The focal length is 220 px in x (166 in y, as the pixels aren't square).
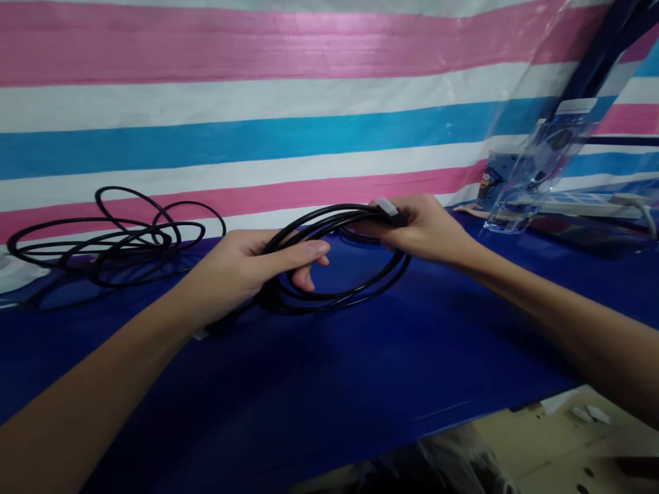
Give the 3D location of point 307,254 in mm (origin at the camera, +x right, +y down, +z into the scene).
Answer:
(-14, 6, 141)

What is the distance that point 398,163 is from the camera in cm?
40.1

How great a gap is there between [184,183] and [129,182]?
92 millimetres

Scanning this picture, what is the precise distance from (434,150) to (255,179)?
344 millimetres

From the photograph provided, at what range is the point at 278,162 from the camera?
392 millimetres

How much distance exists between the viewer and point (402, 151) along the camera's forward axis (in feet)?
1.303

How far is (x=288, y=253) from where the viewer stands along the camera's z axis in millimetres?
139

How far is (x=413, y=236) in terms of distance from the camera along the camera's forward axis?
16.2cm

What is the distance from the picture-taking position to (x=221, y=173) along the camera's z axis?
399 mm

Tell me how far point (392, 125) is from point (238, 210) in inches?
13.72

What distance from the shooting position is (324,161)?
0.393m

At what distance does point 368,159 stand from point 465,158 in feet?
0.662

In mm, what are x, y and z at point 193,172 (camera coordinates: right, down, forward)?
(-240, -177, 398)

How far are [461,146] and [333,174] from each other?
26.2cm

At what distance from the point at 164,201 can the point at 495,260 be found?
1.691 feet

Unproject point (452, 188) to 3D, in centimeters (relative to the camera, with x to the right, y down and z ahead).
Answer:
(28.2, -17.7, 47.7)

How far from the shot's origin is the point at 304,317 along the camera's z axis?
0.231 metres

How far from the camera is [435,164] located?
40.9 centimetres
